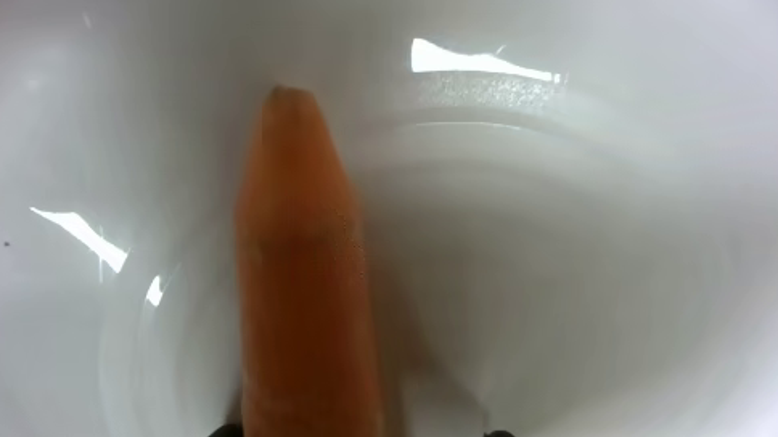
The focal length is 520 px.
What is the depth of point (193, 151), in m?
0.073
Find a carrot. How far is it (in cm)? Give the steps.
Location: (312, 408)
Endpoints: (241, 324), (371, 320)
Apparent span = sqrt((371 - 241)^2 + (324 - 320)^2) = 130 px
Actual span: about 2.0 cm
Depth = focal length * actual span / apparent span = 520 * 2.0 / 130 = 8.0 cm
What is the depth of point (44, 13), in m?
0.062
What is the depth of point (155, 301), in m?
0.082
